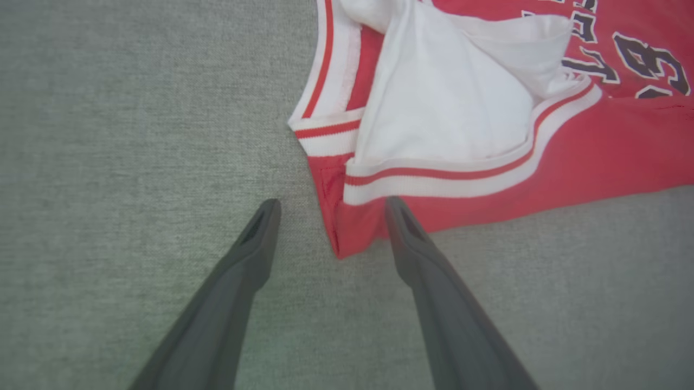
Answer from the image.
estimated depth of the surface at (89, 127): 10.9 centimeters
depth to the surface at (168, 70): 12.0 centimeters
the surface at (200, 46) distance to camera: 12.6 centimeters
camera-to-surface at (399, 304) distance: 11.9 centimeters
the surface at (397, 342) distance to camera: 11.6 centimeters
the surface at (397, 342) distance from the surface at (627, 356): 14.3 centimeters
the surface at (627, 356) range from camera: 14.0 centimeters
